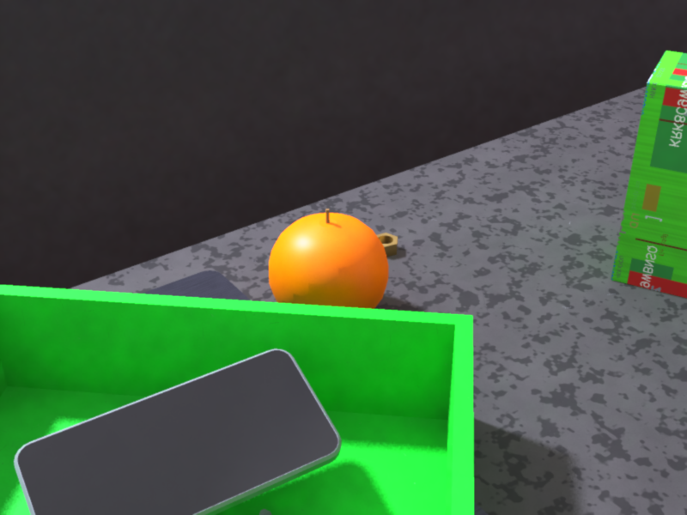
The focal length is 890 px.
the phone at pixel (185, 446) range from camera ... 45.5 centimeters
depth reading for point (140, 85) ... 93.5 centimeters
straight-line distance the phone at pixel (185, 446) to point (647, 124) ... 37.4 centimeters
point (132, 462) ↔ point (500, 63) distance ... 94.9 centimeters
